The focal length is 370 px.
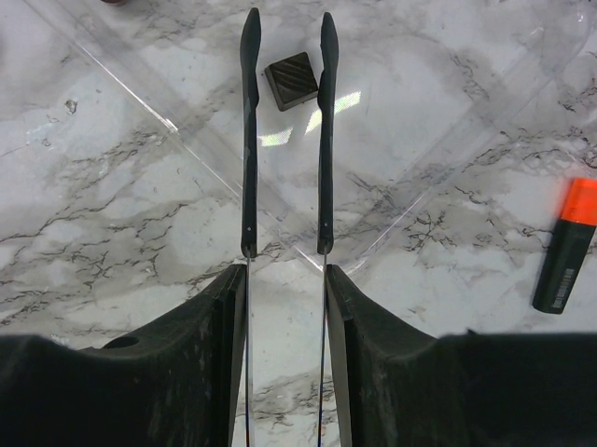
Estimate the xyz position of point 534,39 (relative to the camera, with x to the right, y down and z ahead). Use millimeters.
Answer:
(159, -128, 247)

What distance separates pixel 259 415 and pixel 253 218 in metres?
0.194

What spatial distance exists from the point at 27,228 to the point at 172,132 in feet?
0.338

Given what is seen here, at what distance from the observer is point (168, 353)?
0.064 m

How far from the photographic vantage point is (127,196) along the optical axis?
0.221 m

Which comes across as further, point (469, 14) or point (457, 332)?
point (457, 332)

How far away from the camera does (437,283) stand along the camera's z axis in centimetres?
27.2

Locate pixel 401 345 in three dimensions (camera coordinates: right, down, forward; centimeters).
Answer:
(1.9, 2.3, 7.0)

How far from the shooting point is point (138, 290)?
0.766ft

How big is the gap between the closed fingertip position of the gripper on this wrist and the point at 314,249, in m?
0.101

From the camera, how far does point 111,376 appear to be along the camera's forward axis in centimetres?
4.6

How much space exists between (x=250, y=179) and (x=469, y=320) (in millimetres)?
228

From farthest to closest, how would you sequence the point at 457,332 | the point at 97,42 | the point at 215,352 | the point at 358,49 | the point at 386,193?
the point at 457,332
the point at 386,193
the point at 358,49
the point at 97,42
the point at 215,352

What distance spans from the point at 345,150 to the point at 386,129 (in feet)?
0.101

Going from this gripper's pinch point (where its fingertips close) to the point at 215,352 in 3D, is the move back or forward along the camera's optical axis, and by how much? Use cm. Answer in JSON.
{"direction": "back", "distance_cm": 5.8}

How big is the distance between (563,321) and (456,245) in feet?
0.419

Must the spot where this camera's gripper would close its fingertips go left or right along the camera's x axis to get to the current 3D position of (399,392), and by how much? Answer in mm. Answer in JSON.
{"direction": "right", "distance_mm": 19}

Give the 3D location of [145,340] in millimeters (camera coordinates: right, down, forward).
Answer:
(-32, 23, 75)

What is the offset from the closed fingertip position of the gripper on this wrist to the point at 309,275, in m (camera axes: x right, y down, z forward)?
(0.011, 0.014, 0.103)

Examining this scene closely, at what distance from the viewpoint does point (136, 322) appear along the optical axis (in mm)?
238

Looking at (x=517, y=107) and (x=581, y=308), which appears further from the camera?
(x=581, y=308)

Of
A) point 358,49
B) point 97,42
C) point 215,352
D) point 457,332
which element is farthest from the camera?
point 457,332

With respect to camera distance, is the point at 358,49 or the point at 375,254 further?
the point at 375,254

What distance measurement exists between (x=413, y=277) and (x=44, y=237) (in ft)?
0.800

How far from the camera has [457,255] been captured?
270 millimetres

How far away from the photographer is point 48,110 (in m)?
0.204

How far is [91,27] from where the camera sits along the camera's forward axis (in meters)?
0.200
